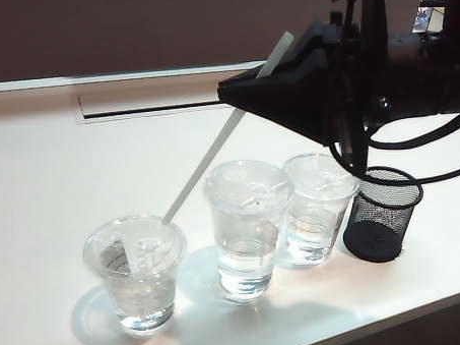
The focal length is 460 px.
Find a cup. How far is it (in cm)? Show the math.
Position in the image: (135, 252)
Opposite edges: (117, 219), (172, 314)
Span in pixels = sqrt((172 - 117)^2 + (314 - 219)^2) = 110 px
True span: about 11.9 cm
Distance from the camera = focal length * true span / span in pixels = 460 * 11.9 / 110 = 49.8 cm
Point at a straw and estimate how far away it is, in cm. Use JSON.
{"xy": [279, 50], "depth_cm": 32.2}
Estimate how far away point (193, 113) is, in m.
0.87
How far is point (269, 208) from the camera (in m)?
0.46
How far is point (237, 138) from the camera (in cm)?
82.6
